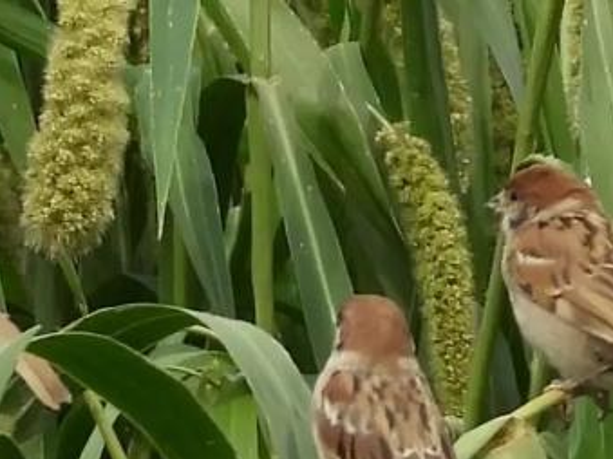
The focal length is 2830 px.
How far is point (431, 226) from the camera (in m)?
0.952
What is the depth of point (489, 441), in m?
0.830
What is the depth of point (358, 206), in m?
1.100
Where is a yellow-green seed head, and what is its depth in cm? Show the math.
Position in the image: (434, 259)
Opposite edges: (405, 129), (460, 403)
Apparent span = √((460 − 405)² + (403 − 129)²) = 279 px
True span ≈ 9.4 cm
Distance = focal length × true span / apparent span = 2830 × 9.4 / 279 = 95.3 cm
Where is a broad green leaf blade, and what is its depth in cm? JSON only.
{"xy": [188, 458], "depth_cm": 84.2}
